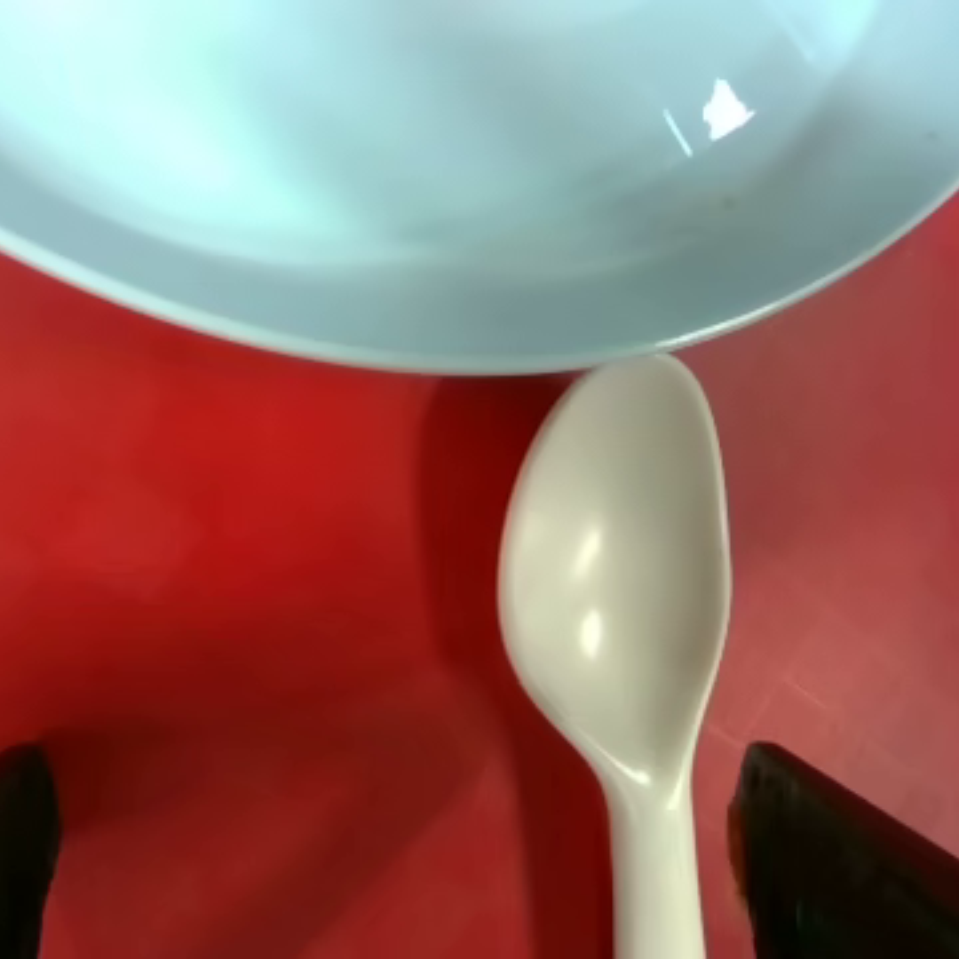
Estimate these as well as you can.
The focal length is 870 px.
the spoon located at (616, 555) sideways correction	Right 0.027 m
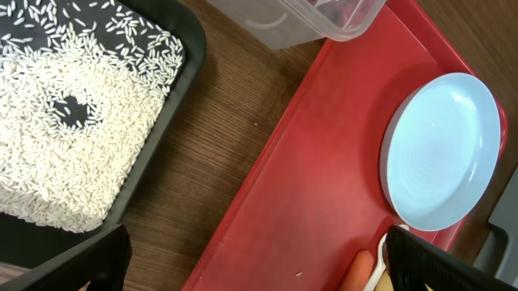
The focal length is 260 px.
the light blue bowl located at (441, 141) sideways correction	Right 0.224 m
